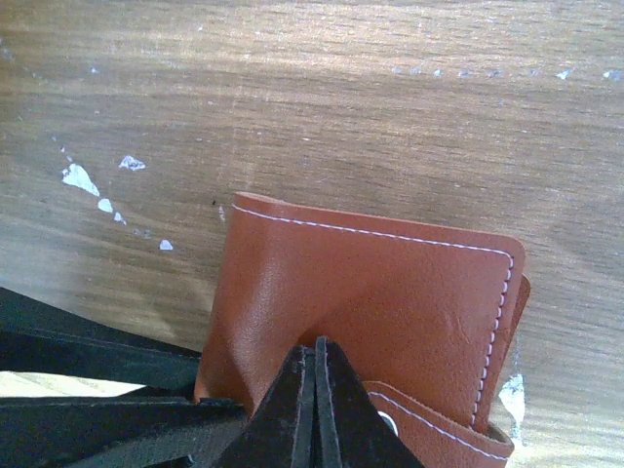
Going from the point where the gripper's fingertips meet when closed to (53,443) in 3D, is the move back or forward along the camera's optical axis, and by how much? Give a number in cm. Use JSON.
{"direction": "back", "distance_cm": 3.4}

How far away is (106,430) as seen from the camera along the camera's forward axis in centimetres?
6.9

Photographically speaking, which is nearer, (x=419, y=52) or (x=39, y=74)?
(x=419, y=52)

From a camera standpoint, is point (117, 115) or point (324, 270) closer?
point (324, 270)

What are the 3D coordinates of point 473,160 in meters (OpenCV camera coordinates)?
(0.041, -0.019, 0.097)

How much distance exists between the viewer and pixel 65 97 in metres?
0.115

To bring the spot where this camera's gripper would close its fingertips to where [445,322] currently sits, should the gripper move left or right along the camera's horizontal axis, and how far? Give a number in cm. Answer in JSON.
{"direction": "right", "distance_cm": 3.0}

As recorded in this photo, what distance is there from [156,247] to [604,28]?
130 millimetres

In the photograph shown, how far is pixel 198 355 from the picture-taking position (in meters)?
0.111

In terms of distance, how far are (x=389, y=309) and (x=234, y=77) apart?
0.075 meters

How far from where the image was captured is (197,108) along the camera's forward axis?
108 millimetres

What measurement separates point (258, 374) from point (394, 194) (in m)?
0.059

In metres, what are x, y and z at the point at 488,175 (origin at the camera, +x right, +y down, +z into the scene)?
(0.045, -0.015, 0.097)

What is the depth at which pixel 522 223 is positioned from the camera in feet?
0.318

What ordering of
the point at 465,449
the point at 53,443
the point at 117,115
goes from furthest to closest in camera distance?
the point at 117,115
the point at 465,449
the point at 53,443

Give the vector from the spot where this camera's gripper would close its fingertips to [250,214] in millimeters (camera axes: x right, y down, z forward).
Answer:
(-17, -38, 1)

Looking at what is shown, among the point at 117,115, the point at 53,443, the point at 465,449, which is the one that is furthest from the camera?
the point at 117,115

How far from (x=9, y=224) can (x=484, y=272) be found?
5.72 inches

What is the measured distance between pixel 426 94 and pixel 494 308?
5.5 centimetres

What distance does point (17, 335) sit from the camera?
78 millimetres

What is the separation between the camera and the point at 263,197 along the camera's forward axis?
0.334 feet

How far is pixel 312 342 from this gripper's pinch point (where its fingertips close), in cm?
0.6

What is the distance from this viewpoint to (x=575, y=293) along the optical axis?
97 mm

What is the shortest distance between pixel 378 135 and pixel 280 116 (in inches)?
1.07

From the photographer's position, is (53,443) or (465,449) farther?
(465,449)

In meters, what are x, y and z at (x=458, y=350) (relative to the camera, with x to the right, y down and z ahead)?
(0.034, 0.027, 0.088)

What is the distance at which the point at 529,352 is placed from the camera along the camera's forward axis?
10.1 cm
